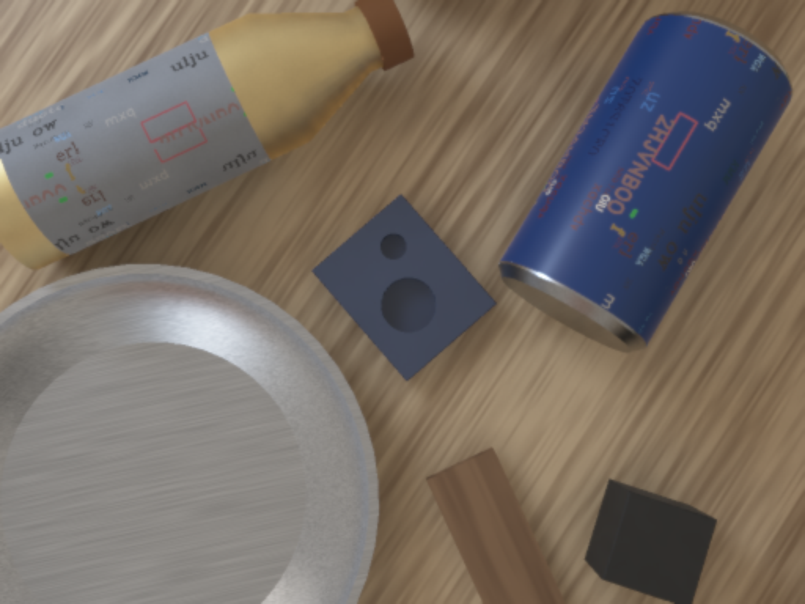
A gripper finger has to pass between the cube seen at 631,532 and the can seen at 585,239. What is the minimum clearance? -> approx. 5 cm
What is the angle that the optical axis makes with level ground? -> approx. 87 deg
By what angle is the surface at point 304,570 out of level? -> approx. 25 deg
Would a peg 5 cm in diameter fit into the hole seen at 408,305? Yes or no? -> no
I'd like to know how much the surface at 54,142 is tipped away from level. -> approx. 11 deg
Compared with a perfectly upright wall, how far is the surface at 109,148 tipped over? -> approx. 78 deg
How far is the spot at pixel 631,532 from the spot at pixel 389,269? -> approx. 14 cm
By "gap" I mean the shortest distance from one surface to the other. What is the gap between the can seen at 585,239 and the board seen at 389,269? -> approx. 1 cm
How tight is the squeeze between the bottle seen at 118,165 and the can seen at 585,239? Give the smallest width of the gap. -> approx. 7 cm
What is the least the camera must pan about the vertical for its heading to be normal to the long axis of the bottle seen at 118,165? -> approx. 25 deg
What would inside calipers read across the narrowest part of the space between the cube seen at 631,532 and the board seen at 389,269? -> approx. 9 cm
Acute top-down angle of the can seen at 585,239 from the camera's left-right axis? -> approx. 59 deg
